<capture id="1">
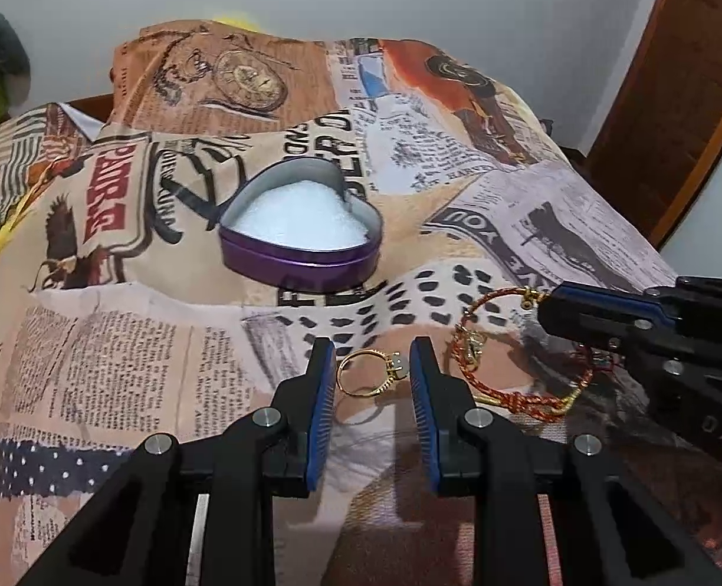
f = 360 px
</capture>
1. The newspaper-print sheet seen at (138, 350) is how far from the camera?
161 mm.
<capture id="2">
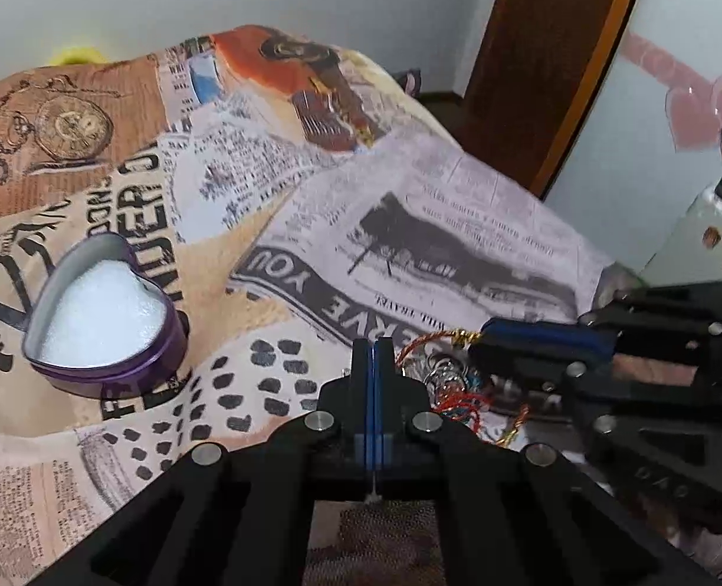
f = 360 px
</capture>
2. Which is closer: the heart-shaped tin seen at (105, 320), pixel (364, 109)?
The heart-shaped tin seen at (105, 320).
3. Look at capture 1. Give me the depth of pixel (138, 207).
222 mm.
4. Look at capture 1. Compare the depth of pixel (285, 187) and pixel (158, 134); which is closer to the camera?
Pixel (285, 187).
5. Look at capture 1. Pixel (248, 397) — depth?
165 mm.
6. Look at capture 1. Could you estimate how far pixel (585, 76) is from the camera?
1471 mm.
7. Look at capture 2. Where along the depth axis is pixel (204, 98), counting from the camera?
507 mm.
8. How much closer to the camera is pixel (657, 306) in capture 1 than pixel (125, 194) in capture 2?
135 mm.
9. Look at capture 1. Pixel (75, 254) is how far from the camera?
192 mm.
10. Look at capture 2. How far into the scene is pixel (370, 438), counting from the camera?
80 mm.
